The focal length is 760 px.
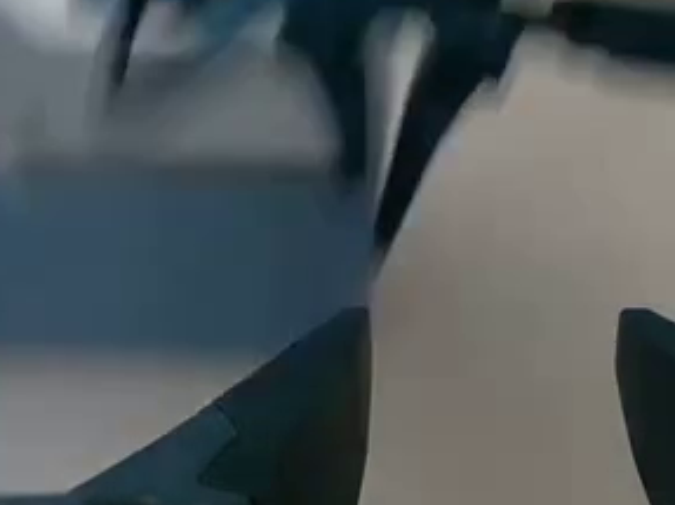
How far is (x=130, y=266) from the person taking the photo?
345 mm

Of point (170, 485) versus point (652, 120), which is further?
point (652, 120)

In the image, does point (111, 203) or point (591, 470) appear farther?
point (111, 203)

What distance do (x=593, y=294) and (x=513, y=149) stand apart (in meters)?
0.116

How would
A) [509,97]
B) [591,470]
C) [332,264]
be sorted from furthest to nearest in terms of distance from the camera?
[509,97]
[332,264]
[591,470]

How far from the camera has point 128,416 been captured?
284 millimetres

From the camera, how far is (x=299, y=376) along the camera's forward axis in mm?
83

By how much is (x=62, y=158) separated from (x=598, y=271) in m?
0.275

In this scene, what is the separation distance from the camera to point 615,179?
39.2 centimetres

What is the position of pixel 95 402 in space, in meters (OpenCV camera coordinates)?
(-0.086, 0.054, 0.290)

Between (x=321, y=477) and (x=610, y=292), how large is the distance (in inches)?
11.02

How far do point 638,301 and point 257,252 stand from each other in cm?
17.1

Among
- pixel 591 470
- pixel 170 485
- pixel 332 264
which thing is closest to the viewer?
pixel 170 485

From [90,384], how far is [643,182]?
0.283 m

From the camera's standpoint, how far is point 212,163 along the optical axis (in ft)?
1.330

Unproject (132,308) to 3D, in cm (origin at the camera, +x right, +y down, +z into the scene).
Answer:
(-8.2, 2.3, 32.5)

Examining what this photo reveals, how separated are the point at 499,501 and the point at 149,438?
0.123 meters

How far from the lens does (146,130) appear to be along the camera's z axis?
429mm

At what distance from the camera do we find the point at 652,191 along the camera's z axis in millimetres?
382

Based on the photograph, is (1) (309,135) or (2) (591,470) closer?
(2) (591,470)

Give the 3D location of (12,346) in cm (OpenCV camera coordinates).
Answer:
(-12.3, 3.5, 31.0)

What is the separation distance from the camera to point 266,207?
37.6 centimetres

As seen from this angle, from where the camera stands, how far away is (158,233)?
0.362m
